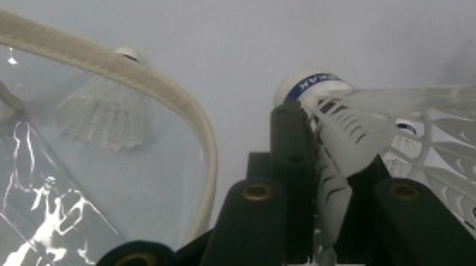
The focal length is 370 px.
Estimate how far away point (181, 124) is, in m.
0.32
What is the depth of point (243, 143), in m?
0.33
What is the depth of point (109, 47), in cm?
31.9
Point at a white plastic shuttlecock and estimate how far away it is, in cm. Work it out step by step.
Pixel: (102, 112)
Edges: (67, 100), (145, 127)
Size in the image = sqrt((145 - 67)^2 + (127 - 100)^2) = 83 px
Physical size: about 6.3 cm
Depth = focal length * physical size / size in the image = 370 * 6.3 / 83 = 28.1 cm
